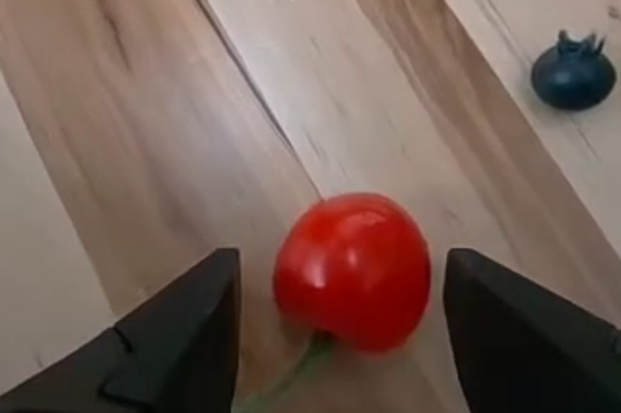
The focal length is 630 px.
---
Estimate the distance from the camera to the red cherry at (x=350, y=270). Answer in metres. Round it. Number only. 0.10
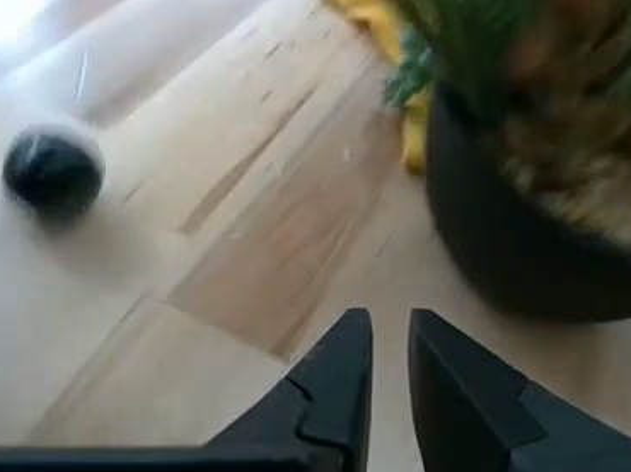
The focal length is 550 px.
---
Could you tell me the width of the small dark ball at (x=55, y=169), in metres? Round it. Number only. 0.03
